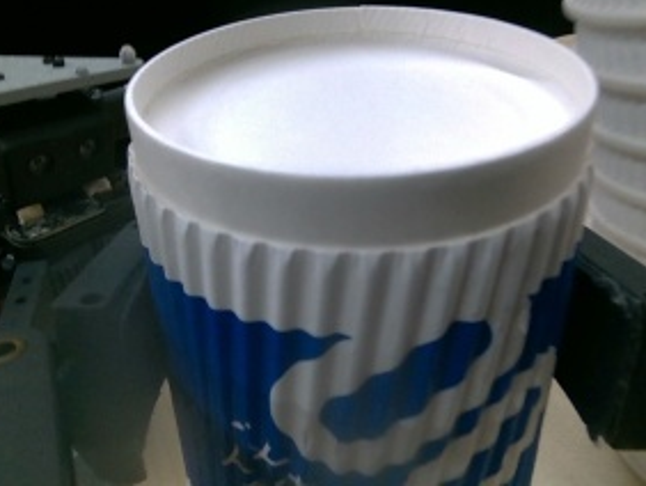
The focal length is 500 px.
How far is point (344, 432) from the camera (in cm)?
6.2
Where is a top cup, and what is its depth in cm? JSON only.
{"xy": [351, 124], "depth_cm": 6.9}
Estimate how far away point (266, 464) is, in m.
0.067
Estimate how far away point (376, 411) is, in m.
0.061
